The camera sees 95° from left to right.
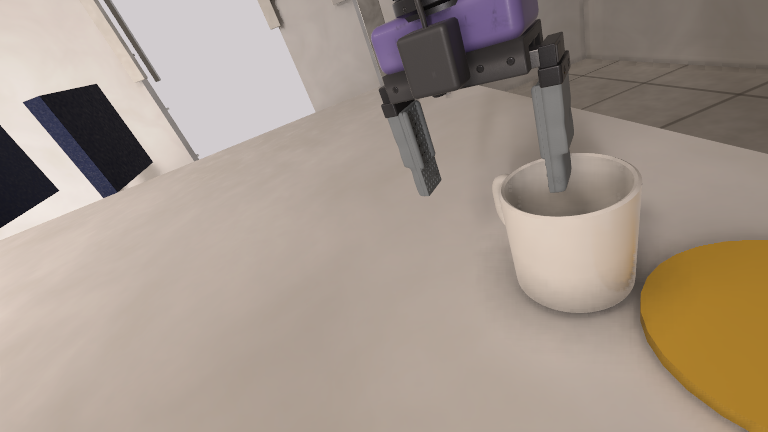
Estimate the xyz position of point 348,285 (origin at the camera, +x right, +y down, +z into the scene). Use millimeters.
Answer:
(-38, 75, 382)

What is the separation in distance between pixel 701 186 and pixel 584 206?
137 mm

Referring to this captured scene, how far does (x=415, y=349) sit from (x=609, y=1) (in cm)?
364.7

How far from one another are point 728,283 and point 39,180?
2888 mm

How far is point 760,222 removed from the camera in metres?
0.28

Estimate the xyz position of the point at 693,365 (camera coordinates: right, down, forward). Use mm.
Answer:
(177, 85, 201)

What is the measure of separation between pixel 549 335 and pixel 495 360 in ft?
0.14

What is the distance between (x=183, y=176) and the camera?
111.5 centimetres

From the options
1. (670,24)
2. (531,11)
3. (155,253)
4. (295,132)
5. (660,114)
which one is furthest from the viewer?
(670,24)

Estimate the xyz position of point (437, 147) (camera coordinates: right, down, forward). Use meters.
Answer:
(0.095, -0.121, 0.623)

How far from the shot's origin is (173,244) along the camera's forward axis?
654 millimetres

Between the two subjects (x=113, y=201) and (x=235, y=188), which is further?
(x=113, y=201)

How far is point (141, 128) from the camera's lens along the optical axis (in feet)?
9.09

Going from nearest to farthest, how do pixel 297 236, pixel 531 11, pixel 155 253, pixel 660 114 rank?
pixel 531 11 → pixel 297 236 → pixel 155 253 → pixel 660 114

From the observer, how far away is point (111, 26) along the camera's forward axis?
240.1cm

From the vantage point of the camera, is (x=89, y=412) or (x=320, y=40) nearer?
(x=89, y=412)

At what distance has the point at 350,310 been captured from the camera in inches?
13.69

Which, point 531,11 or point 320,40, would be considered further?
point 320,40

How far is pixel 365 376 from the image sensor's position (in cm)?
27.9

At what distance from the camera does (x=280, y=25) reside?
102.94 inches

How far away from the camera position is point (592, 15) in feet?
10.07

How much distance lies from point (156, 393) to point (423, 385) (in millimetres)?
267

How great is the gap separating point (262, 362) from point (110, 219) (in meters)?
0.91
